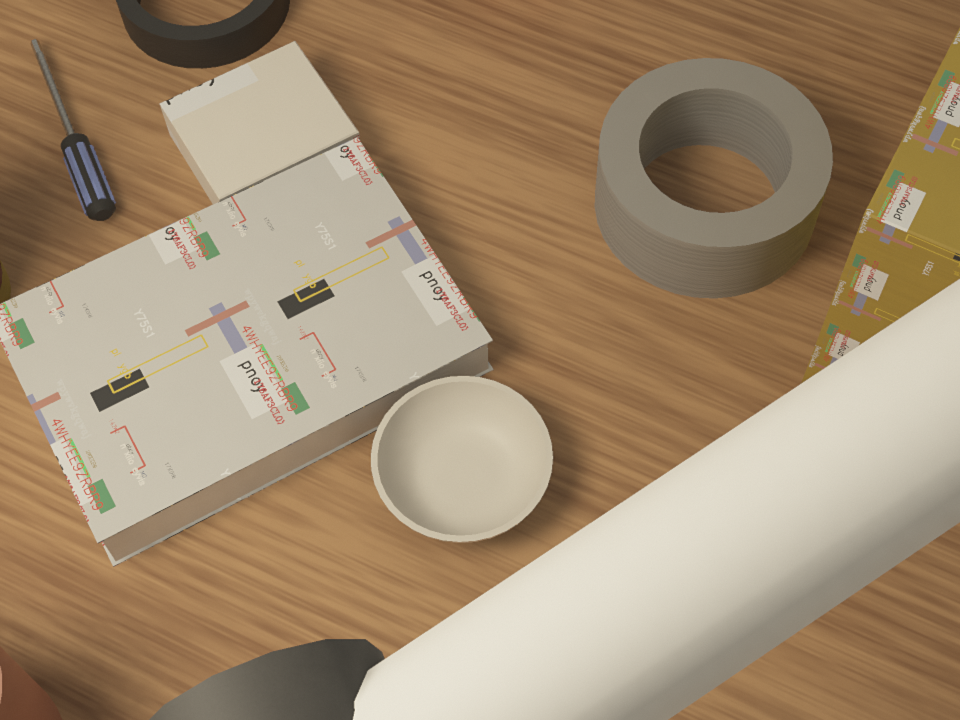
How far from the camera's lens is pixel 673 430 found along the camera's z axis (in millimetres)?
720

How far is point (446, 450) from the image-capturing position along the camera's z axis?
0.712m

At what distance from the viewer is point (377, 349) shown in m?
0.709

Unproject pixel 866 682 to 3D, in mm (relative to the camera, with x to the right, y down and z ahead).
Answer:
(171, 143, 659)

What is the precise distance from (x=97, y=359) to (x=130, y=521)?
0.087 meters

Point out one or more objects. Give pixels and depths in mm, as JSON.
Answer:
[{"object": "box", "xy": [256, 122], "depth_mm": 776}, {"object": "bowl", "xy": [461, 459], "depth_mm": 710}]

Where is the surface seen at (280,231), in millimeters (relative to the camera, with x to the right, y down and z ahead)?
(-99, -64, 742)

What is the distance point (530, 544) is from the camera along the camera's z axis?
693 millimetres

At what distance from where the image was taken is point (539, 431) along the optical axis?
69.5 cm

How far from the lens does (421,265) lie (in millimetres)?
731

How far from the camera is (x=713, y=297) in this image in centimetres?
75.3

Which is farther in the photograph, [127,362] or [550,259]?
[550,259]

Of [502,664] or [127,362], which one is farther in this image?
[127,362]

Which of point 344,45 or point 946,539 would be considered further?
point 344,45

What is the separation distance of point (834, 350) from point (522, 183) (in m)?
0.213

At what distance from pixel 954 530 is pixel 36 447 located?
438 mm

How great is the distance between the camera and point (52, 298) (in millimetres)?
726

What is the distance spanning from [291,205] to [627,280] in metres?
0.174
